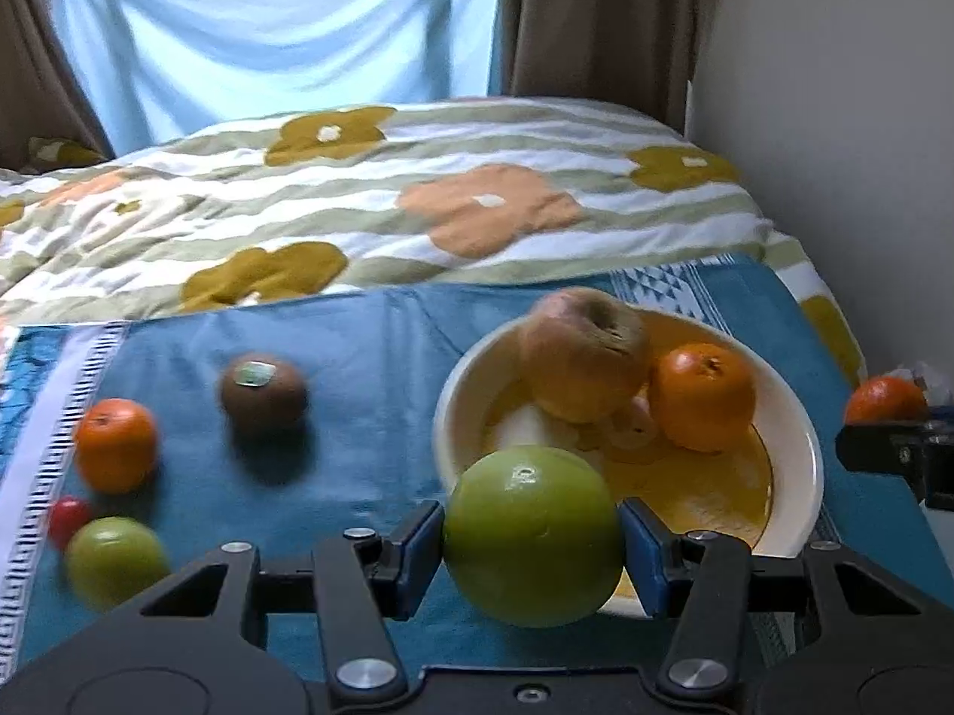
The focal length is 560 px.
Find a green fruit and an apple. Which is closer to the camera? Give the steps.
Green fruit: at (531, 537), depth ≈ 12.9 cm
Apple: at (581, 343), depth ≈ 27.4 cm
Compare the depths: 12.9 < 27.4
Closer: green fruit
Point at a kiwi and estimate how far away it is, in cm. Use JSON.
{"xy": [263, 390], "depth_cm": 28.4}
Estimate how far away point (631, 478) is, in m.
0.293
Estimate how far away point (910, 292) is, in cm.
76.9
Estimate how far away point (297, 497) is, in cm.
27.7
